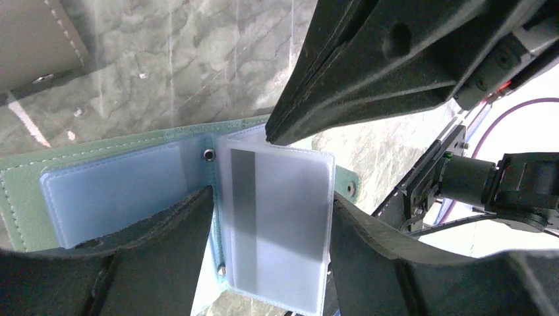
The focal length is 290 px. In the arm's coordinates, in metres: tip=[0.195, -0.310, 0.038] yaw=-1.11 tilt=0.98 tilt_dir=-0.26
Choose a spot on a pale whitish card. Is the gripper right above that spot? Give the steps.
Pale whitish card: at (283, 217)
Going straight down, the gripper lands at: (267, 193)
Gap right in the picture ≈ -0.004 m
Gap up in the picture ≈ -0.007 m
Picture right, in the arm's axes = (cos(yaw), sin(yaw)) = (cos(-1.11), sin(-1.11)) = (0.445, -0.896)
Picture up, in the arm's axes = (-sin(yaw), cos(yaw)) = (0.896, 0.445)
Move = gap right × picture right + gap up × picture up = -0.004 × (0.445, -0.896) + (-0.007) × (0.896, 0.445) = (-0.008, 0.000) m
Goal = tip + move = (0.195, -0.310) + (-0.008, 0.000) = (0.187, -0.310) m
Length of the move = √((-0.008)² + 0.000²) = 0.008 m
Lined up (within 0.02 m)? 0.008 < 0.02, so yes
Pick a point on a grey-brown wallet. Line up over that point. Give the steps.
Grey-brown wallet: at (33, 39)
Going straight down, the gripper lands at: (267, 193)
Gap right in the picture ≈ -0.085 m
Gap up in the picture ≈ 0.065 m
Picture right, in the arm's axes = (cos(yaw), sin(yaw)) = (cos(-1.11), sin(-1.11)) = (0.445, -0.896)
Picture up, in the arm's axes = (-sin(yaw), cos(yaw)) = (0.896, 0.445)
Move = gap right × picture right + gap up × picture up = -0.085 × (0.445, -0.896) + 0.065 × (0.896, 0.445) = (0.020, 0.105) m
Goal = tip + move = (0.195, -0.310) + (0.020, 0.105) = (0.215, -0.205) m
Length of the move = √(0.020² + 0.105²) = 0.107 m
Already lined up (within 0.02 m)? 0.107 ≥ 0.02, so no
